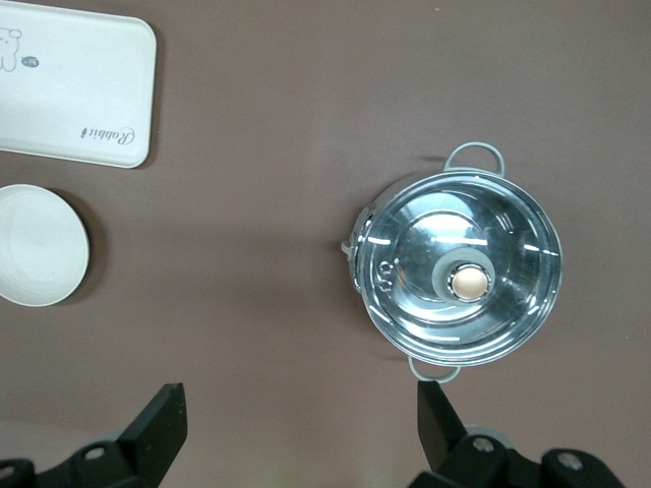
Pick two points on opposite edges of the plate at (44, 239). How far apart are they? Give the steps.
Physical span ≈ 19.1 cm
Edge pixels: (44, 189), (44, 305)
Span in pixels = 305 - 189 = 116 px
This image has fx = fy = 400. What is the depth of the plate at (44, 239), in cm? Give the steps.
Distance = focal length · physical span / span in pixels = 400 · 19.1 / 116 = 65.9 cm
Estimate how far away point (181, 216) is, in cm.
62.5
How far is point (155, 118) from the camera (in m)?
0.606
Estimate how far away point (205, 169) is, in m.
0.612
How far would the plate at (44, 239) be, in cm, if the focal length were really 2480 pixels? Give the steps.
Distance = focal length · physical span / span in pixels = 2480 · 19.1 / 116 = 408.3 cm
